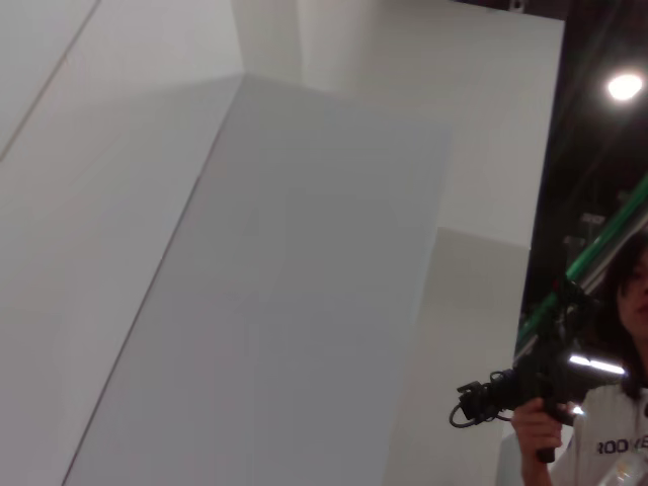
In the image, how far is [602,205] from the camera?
4482mm

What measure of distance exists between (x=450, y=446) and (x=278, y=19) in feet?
3.987

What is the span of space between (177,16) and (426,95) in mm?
1606

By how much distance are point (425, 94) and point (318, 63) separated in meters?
0.690

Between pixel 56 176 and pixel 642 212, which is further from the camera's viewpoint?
pixel 642 212

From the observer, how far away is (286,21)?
1.311 metres

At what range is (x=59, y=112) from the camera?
59.9 centimetres

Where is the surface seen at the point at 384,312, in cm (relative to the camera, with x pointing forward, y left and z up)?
(88.2, -9.6, -9.5)

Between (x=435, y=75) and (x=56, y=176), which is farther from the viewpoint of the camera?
(x=435, y=75)

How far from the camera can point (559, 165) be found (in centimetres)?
446.9

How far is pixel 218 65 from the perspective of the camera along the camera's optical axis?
955 millimetres

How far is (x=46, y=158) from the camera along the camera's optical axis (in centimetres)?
59.3

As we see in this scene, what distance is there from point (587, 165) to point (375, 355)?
12.983ft

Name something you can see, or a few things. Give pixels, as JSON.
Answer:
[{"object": "person", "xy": [608, 426]}]

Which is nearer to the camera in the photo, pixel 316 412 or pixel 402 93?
pixel 316 412

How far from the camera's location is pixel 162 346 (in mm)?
846

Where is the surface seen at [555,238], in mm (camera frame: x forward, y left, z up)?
(4972, -1906, 60)

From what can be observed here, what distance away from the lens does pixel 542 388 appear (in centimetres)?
107.0
